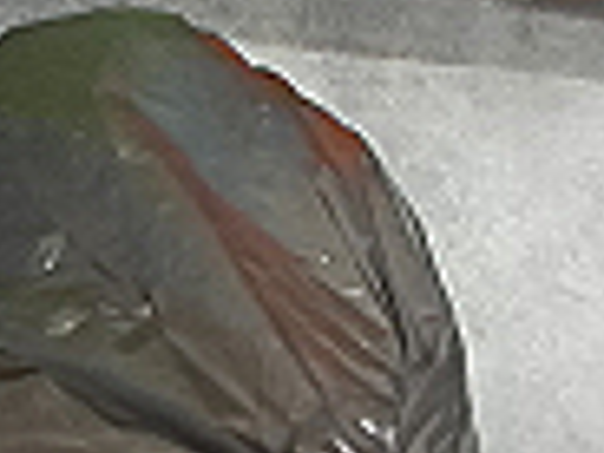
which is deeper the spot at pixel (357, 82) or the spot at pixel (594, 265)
spot at pixel (594, 265)
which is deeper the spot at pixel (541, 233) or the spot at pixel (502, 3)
spot at pixel (502, 3)
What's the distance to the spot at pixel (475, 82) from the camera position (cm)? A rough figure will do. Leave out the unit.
111
